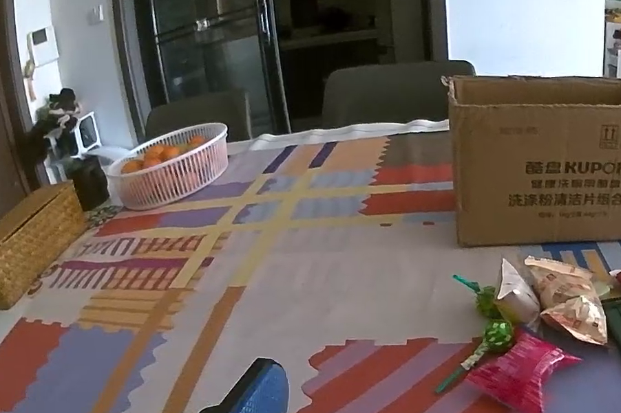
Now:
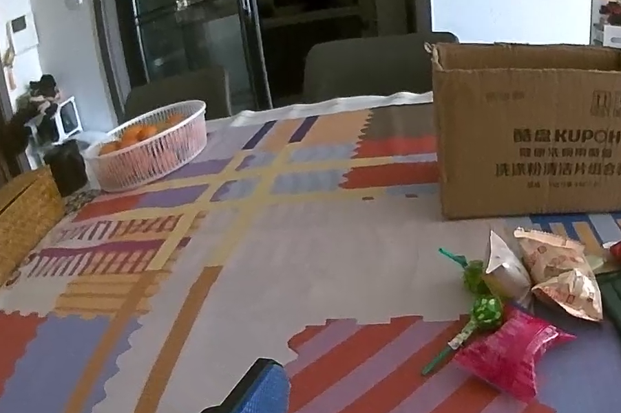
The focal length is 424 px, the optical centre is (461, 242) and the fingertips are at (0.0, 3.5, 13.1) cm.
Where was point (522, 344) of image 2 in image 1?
[530, 366]
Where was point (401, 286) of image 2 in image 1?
[417, 309]
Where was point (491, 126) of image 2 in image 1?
[505, 158]
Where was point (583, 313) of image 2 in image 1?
[589, 337]
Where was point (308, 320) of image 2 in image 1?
[328, 340]
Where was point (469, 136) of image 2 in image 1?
[483, 168]
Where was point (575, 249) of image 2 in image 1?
[582, 276]
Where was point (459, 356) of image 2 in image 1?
[471, 376]
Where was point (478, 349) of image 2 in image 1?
[489, 369]
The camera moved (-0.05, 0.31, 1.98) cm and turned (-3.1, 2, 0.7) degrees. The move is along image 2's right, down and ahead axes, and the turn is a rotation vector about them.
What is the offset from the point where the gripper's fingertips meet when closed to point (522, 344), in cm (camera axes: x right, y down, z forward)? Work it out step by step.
In image 1: (530, 366)
Lens distortion: small
With the camera's turn undone = (530, 366) rotated by (3.1, -2, -0.7) degrees = (515, 340)
Shift in x = 515 - 522 = -7 px, too small to triangulate
Depth by eye ≈ 25.3 cm
Right of the camera ≈ 3.7 cm
Down from the camera ≈ 6.3 cm
Offset = (right, down, depth) - fingertips = (3.7, 6.3, 25.3) - (0.0, 3.5, 13.1) = (3.7, 2.8, 12.2) cm
Between the fingers? no
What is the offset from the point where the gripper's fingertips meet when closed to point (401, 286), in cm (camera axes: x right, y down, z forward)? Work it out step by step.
In image 1: (417, 309)
Lens distortion: small
With the camera's turn undone = (417, 309) rotated by (3.1, -2, -0.7) degrees = (403, 287)
Shift in x = 403 - 401 = 2 px, too small to triangulate
Depth by eye ≈ 34.5 cm
Right of the camera = (x - centre x) · depth / focal length = (401 - 461) · 34.5 / 424 = -4.9 cm
Down from the camera = (y - centre y) · depth / focal length = (286 - 242) · 34.5 / 424 = 3.6 cm
Offset = (right, down, depth) - fingertips = (-4.9, 3.6, 34.5) - (0.0, 3.5, 13.1) = (-4.9, 0.1, 21.4) cm
Between the fingers? no
